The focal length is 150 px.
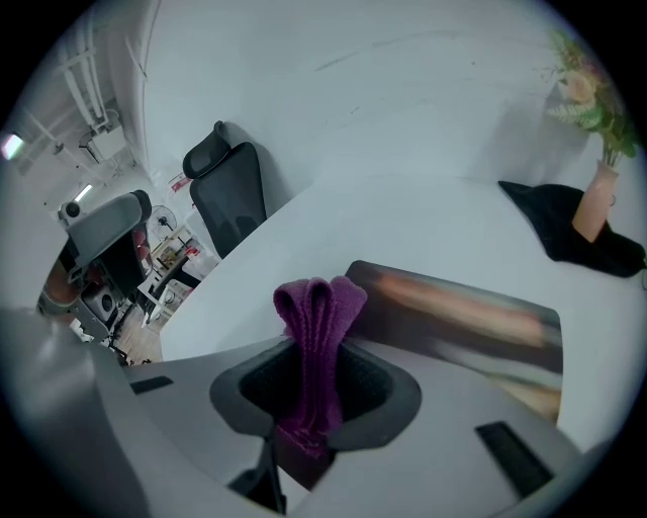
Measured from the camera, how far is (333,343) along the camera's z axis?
0.290 feet

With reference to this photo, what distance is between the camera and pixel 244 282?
0.234 meters

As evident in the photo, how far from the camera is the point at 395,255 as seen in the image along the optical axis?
0.175 meters

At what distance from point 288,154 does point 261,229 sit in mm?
301

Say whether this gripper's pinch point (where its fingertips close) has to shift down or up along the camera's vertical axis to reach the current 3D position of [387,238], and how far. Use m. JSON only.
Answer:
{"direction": "up", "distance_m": 0.083}

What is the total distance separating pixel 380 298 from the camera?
13.8cm

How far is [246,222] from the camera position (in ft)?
2.113

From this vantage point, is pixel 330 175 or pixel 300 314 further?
pixel 330 175

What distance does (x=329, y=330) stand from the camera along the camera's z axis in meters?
0.091

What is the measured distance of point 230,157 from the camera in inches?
19.54

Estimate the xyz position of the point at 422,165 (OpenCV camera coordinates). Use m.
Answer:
(0.238, -0.225, 0.292)

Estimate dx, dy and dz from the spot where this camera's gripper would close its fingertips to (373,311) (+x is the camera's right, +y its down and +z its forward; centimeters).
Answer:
(5.4, -0.6, 2.5)

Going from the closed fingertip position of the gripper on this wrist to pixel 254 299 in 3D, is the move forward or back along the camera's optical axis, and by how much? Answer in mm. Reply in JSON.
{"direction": "forward", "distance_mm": 93}

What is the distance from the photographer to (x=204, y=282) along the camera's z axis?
0.277 metres

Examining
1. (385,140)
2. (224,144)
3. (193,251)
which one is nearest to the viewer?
(385,140)

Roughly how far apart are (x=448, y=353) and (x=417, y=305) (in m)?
0.048

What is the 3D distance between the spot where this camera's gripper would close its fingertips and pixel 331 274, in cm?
9.0

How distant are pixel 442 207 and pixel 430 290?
0.171 metres

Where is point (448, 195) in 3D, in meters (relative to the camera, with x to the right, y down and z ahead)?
(0.233, -0.119, 0.224)

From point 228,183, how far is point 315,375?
2.448 feet

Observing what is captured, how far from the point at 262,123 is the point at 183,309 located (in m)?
0.589

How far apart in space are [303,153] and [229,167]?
13.36 inches

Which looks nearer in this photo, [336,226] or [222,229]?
[336,226]

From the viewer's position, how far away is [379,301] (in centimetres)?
13.6

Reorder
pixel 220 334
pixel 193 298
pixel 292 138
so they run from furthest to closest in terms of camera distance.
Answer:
1. pixel 292 138
2. pixel 193 298
3. pixel 220 334

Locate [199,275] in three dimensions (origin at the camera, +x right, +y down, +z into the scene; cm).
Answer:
(-139.0, 17.9, 146.3)
